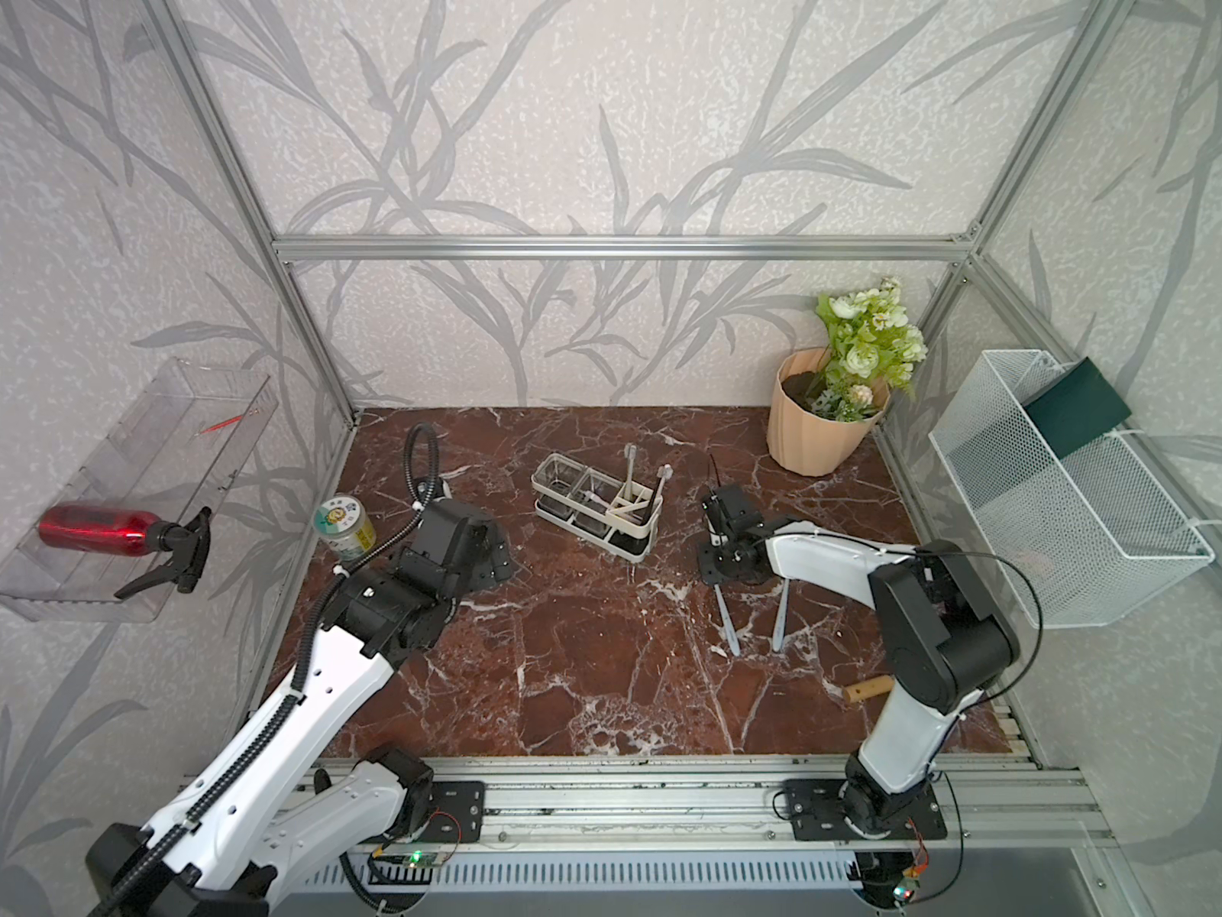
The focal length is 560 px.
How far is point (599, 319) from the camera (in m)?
1.11
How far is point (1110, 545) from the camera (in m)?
0.60
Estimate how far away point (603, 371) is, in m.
1.20
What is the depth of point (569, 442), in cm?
118.8
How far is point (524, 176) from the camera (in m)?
0.89
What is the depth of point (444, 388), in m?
1.23
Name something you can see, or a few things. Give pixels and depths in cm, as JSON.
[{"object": "beige ribbed flower pot", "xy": [803, 439], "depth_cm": 102.5}, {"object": "small green tin can", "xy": [342, 523], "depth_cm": 95.1}, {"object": "aluminium mounting rail", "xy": [721, 805], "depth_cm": 76.5}, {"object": "green white artificial flowers", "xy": [875, 352], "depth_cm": 93.4}, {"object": "aluminium frame", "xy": [985, 284], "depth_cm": 94.8}, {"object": "white wire mesh basket", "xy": [1084, 544], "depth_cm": 62.8}]
